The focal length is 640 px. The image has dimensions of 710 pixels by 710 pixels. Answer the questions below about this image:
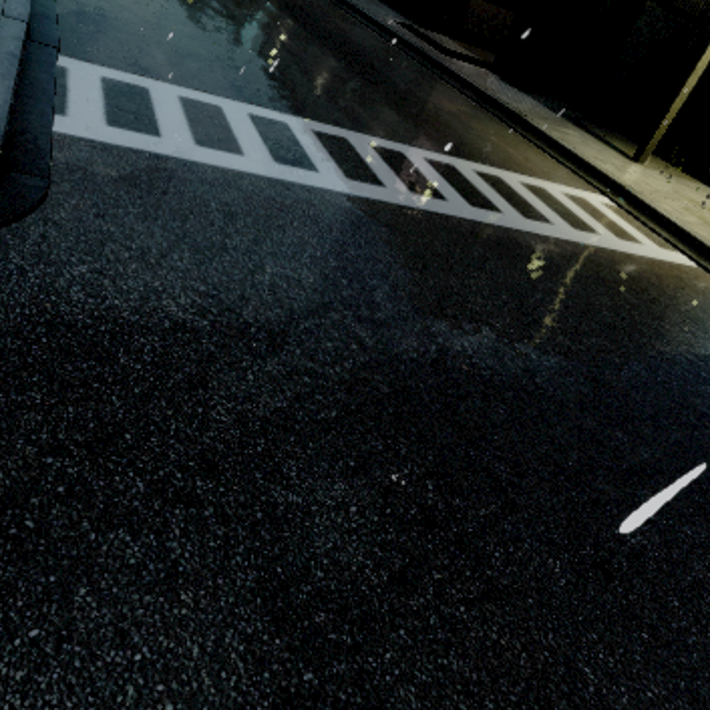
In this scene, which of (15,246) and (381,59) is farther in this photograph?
(381,59)

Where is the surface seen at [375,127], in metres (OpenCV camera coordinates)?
(0.34, -4.11, 11.60)

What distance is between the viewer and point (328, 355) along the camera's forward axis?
519cm

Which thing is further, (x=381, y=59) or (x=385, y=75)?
(x=381, y=59)

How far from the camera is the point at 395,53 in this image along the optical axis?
1990cm

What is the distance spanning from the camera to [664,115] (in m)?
16.2

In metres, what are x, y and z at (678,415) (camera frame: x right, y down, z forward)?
(3.22, 0.59, 6.57)

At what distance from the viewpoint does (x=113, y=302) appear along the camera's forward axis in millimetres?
4718

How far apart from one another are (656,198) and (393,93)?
619 centimetres

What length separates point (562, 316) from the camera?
24.8ft

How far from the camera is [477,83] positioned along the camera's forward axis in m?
18.8

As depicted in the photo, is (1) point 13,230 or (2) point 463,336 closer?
(1) point 13,230

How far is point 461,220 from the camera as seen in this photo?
9.12m

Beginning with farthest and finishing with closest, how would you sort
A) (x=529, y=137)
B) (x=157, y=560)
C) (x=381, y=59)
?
(x=381, y=59) → (x=529, y=137) → (x=157, y=560)

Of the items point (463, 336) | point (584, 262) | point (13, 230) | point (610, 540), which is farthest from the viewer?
point (584, 262)

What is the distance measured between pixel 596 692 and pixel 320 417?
229 centimetres

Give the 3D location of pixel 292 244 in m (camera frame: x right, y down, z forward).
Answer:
(-0.65, -1.14, 6.58)

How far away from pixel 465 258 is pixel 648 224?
6.50 metres

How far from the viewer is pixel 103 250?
5236 mm

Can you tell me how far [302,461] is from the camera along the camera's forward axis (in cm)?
410

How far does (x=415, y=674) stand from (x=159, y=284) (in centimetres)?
345

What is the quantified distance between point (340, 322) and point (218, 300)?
3.59 feet

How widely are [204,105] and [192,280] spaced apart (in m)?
4.97
